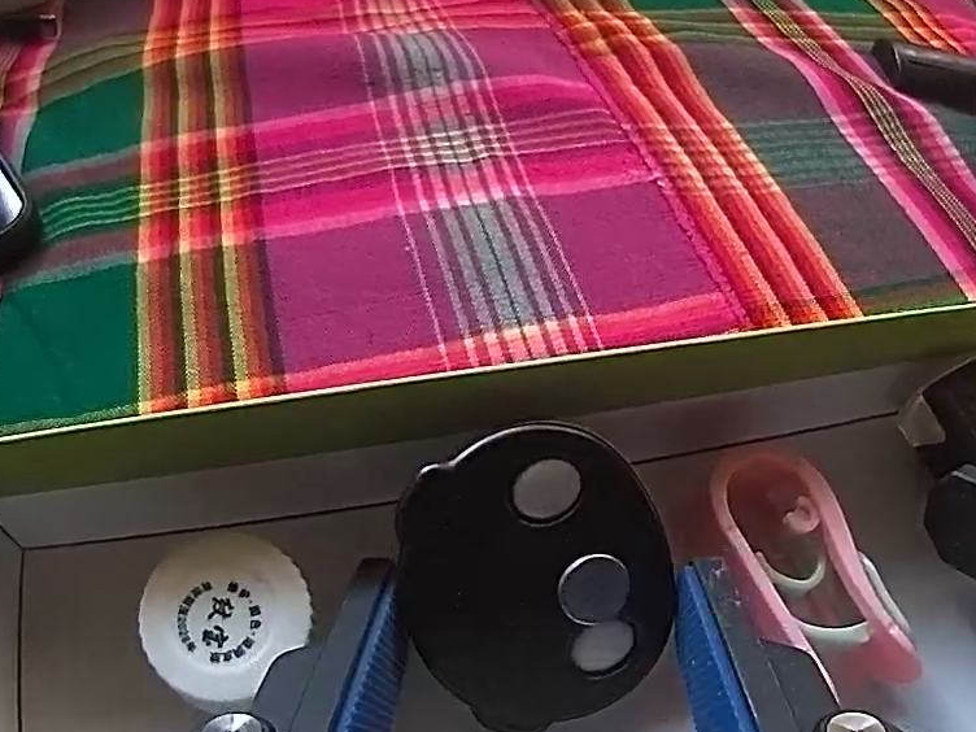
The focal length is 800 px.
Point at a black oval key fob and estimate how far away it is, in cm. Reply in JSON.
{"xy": [534, 571], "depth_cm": 11.3}
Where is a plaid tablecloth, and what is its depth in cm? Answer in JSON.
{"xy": [488, 170], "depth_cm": 19.1}
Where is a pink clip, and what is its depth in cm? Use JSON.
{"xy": [807, 578], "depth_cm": 12.4}
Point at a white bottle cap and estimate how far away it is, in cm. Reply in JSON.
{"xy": [225, 617], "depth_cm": 10.5}
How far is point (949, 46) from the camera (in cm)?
27.3
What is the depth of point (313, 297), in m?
0.16
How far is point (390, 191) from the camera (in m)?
0.18
